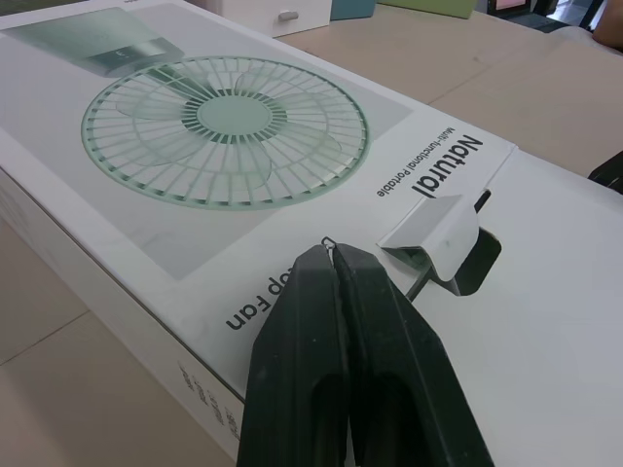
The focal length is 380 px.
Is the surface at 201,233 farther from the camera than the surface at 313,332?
yes
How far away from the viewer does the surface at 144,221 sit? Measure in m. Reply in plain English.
It's 0.110 metres away.
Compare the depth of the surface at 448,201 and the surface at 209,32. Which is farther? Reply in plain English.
The surface at 209,32, I'd say.
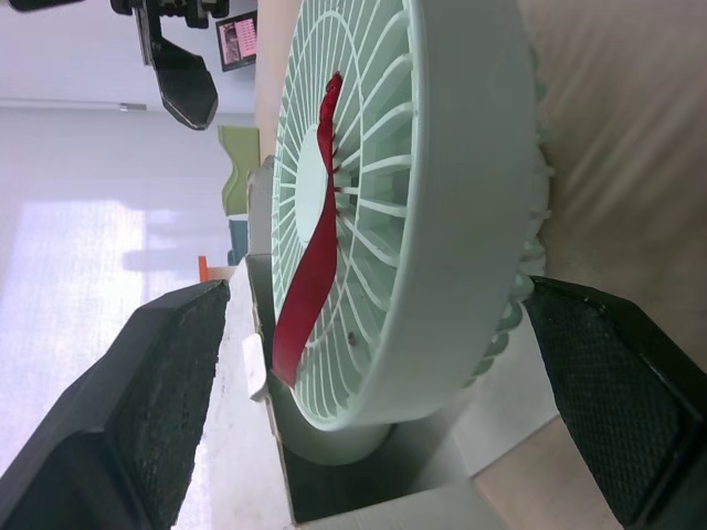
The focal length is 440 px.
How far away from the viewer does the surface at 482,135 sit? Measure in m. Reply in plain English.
It's 0.069 metres away.
